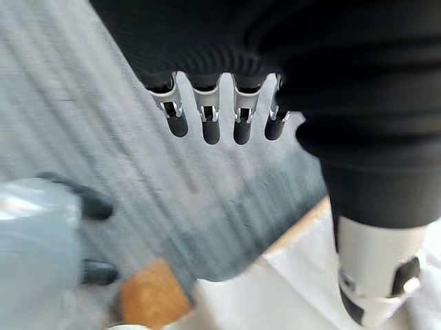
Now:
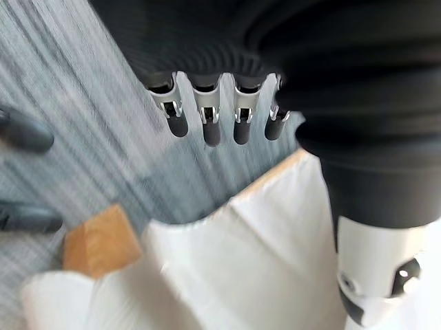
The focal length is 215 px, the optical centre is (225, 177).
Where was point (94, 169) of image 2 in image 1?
[144, 228]
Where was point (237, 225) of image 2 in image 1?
[274, 279]
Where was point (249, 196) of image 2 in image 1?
[281, 251]
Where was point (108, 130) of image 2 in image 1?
[156, 195]
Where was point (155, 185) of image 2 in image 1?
[192, 238]
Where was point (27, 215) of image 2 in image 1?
[92, 270]
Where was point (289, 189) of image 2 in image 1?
[316, 243]
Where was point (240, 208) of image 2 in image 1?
[275, 262]
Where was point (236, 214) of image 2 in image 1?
[271, 268]
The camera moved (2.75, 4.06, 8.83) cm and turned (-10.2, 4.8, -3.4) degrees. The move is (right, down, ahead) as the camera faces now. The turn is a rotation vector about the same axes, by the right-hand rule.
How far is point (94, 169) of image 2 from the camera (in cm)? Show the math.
In image 1: (144, 228)
Lens distortion: small
With the camera's turn undone = (144, 228) rotated by (10.2, -4.8, 3.4) degrees = (123, 184)
Shift in x = 123 − 94 = 29 px
Pixels from centre = 123 − 225 = -102 px
Depth = (focal length × move right − pixels from centre × move ahead) ÷ shift = (215 × 2.75 − (-102) × 8.83) ÷ 29 = (591.25 − (-900.66)) ÷ 29 = 1491.91 ÷ 29 = 51.4 cm
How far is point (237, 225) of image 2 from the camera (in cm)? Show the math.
In image 1: (274, 279)
Lens distortion: small
With the camera's turn undone = (274, 279) rotated by (10.2, -4.8, 3.4) degrees = (248, 236)
Shift in x = 248 − 237 = 11 px
Pixels from centre = 248 − 225 = 23 px
Depth = (focal length × move right − pixels from centre × move ahead) ÷ shift = (215 × 2.75 − 23 × 8.83) ÷ 11 = (591.25 − 203.09) ÷ 11 = 388.16 ÷ 11 = 35.3 cm
